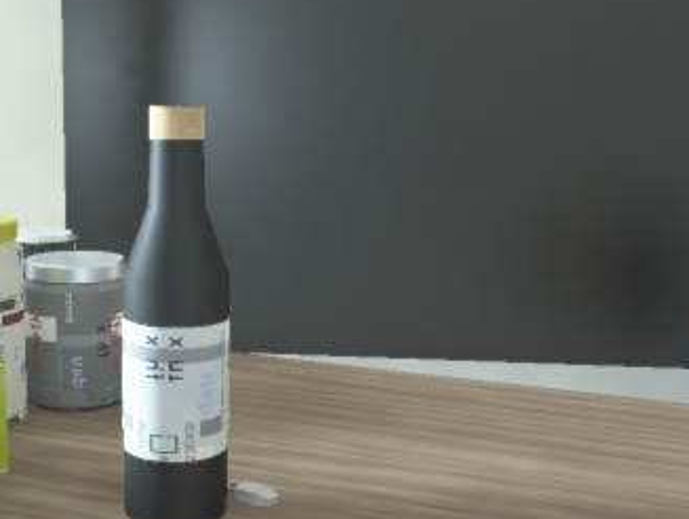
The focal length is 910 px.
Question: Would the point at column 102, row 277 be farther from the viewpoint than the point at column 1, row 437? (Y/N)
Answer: Y

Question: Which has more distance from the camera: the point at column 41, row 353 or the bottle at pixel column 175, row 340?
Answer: the point at column 41, row 353

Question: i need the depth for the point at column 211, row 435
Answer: around 19.5 inches

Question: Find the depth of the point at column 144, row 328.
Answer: around 18.8 inches

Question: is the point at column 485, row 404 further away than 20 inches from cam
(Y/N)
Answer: Y

